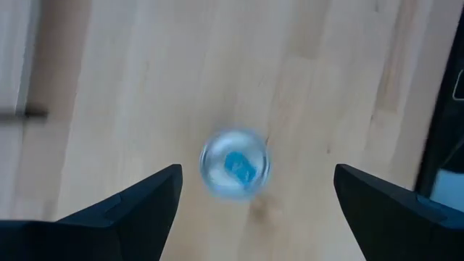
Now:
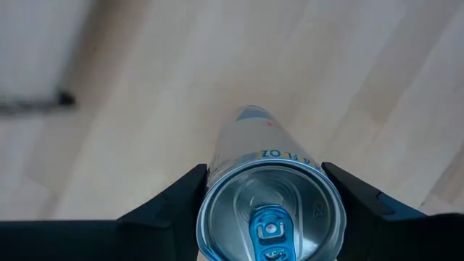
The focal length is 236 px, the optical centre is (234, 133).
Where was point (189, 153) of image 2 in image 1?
[160, 129]
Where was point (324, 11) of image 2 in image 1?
out of view
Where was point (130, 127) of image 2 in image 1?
[102, 121]
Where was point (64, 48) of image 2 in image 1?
[23, 61]
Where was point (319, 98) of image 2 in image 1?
[256, 51]
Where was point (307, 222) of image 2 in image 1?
moved
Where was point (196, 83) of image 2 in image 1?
[148, 67]
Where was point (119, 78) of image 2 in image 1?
[81, 81]
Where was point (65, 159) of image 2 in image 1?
[51, 166]
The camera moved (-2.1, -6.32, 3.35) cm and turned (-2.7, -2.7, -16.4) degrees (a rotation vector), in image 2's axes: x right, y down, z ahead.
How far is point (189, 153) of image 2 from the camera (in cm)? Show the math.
Match in image 1: (160, 129)
Lens distortion: small
Corrected for the turn = (160, 129) rotated by (2.7, 2.7, 16.4) degrees = (177, 99)
Disparity in y = 99 − 153 = -54 px
Pixels from centre = 99 − 133 = -34 px
Depth = (focal length × move down − pixels from centre × move ahead) / disparity = (236 × (-6.32) − (-34) × 3.35) / (-54) = (-1491.52 − (-113.9)) / (-54) = -1377.62 / (-54) = 25.5 cm
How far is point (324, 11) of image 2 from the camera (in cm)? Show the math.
Match in image 1: out of view, so can't triangulate
Estimated depth ≈ 23.9 cm
